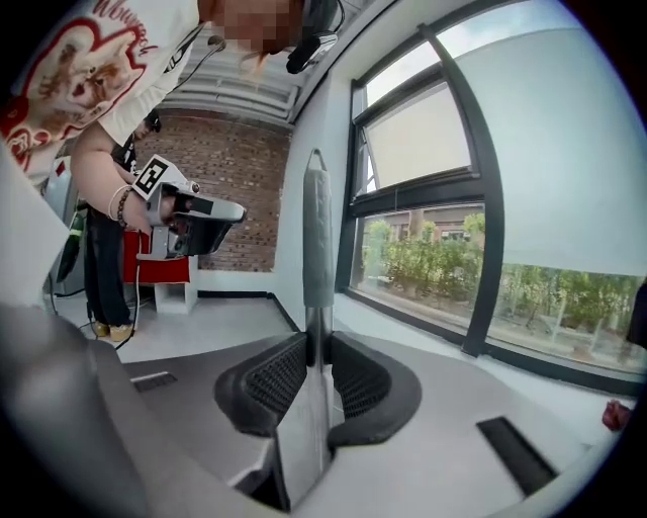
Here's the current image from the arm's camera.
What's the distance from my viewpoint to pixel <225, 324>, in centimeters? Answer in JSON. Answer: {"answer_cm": 115.4}
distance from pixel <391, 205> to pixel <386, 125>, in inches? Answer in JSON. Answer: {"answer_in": 31.1}
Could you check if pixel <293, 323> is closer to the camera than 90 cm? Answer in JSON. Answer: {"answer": false}
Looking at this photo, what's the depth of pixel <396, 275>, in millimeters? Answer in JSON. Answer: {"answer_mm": 879}
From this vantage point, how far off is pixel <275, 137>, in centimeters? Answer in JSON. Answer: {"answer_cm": 196.8}
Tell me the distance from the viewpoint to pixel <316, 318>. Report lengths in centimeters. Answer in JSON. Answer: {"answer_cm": 9.8}
